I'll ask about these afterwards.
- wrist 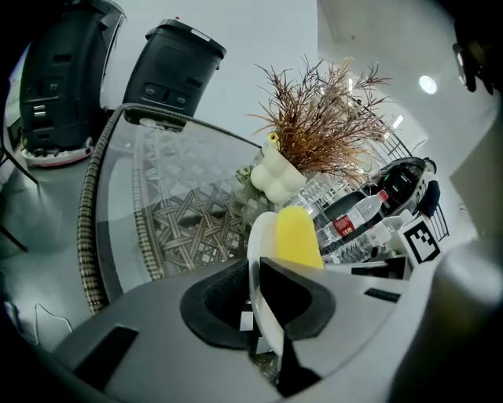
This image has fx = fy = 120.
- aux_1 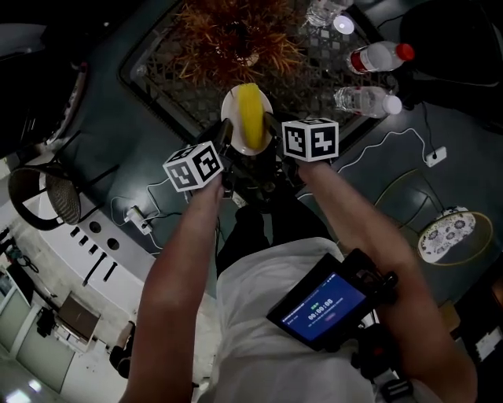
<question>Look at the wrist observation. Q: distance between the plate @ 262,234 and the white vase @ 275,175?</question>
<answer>about 116 mm</answer>
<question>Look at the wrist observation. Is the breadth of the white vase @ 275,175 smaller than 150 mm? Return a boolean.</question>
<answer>true</answer>
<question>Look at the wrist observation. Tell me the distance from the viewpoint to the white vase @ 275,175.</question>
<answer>about 204 mm</answer>
